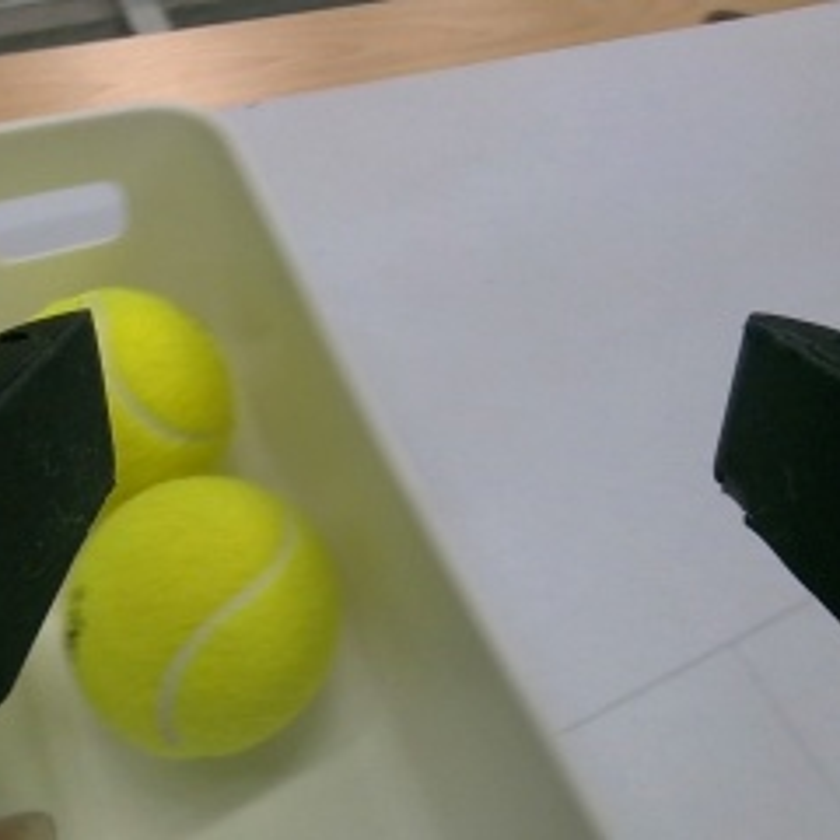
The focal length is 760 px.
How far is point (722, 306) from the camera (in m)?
0.325
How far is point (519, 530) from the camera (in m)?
0.255
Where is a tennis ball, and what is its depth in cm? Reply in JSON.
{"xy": [204, 610], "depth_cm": 17.1}
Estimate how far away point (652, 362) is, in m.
0.303
